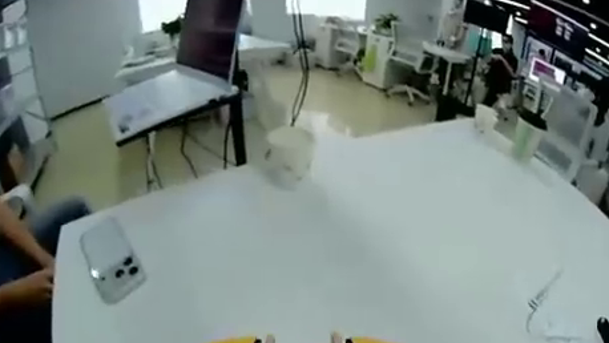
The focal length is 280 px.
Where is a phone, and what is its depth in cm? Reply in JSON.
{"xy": [117, 274], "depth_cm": 29.5}
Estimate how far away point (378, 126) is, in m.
2.573
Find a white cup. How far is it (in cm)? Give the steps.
Location: (289, 157)
Edges: (286, 187), (292, 126)
Apparent size = √((292 − 286)² + (187 − 126)²) = 61 px
Physical size ≈ 9.9 cm
Depth = focal length × physical size ÷ apparent size = 280 × 9.9 ÷ 61 = 45.4 cm
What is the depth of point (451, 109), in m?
2.823
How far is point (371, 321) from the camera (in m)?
0.288
